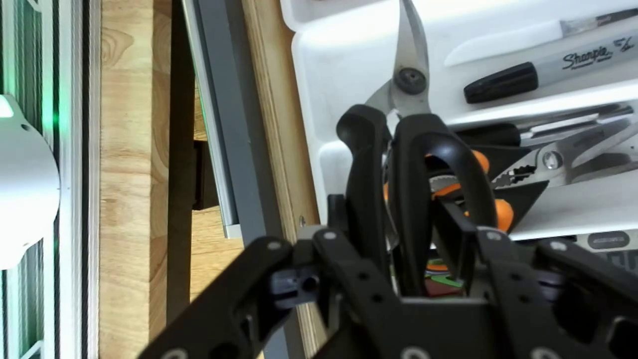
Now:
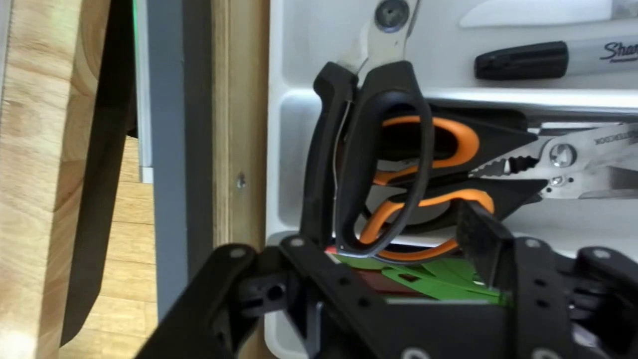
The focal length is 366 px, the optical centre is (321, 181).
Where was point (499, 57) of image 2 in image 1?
[482, 84]
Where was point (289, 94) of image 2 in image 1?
[324, 148]
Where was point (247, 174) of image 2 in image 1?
[305, 215]
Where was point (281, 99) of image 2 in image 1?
[319, 153]
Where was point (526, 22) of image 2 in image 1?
[496, 53]
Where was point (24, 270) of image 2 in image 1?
[131, 336]
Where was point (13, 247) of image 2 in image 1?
[120, 318]
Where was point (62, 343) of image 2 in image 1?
out of view
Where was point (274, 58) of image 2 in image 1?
[307, 123]
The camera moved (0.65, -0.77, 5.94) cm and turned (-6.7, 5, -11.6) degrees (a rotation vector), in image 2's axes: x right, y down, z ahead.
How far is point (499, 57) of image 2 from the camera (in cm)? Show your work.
Match in image 1: (482, 84)
Lens distortion: small
Without the rotation = (482, 84) rotated by (6.7, -5, 11.6) degrees = (470, 73)
Parallax in x = 470 - 499 = -29 px
Pixels from centre = 470 - 321 = 149 px
Depth = (focal length * move right - pixels from centre * move ahead) / parallax = (366 * 0.65 - 149 * 5.94) / (-29) = (237.9 - 885.06) / (-29) = -647.16 / (-29) = 22.3 cm
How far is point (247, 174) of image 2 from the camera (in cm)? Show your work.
Match in image 1: (305, 215)
Lens distortion: small
Without the rotation = (305, 215) rotated by (6.7, -5, 11.6) degrees = (271, 165)
Parallax in x = 271 - 247 = 24 px
Pixels from centre = 271 - 321 = -50 px
Depth = (focal length * move right - pixels from centre * move ahead) / parallax = (366 * 0.65 - (-50) * 5.94) / 24 = (237.9 - (-297)) / 24 = 534.9 / 24 = 22.3 cm
